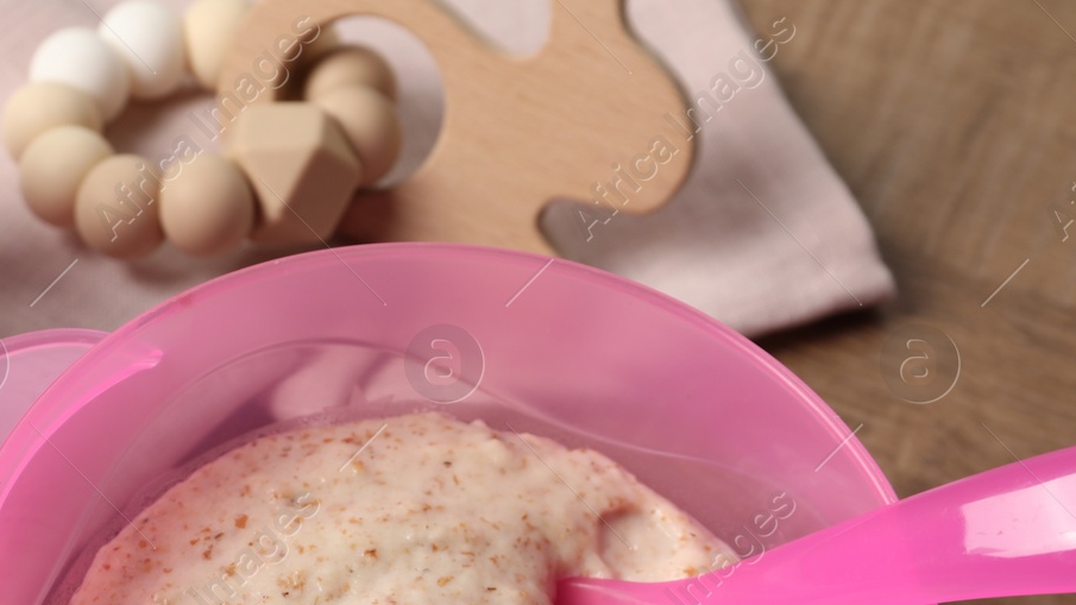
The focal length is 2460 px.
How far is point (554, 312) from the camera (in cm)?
34.5
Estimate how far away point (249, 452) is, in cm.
35.3
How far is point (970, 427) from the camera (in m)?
0.390
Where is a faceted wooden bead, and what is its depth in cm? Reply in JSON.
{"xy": [293, 170], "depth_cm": 38.3}
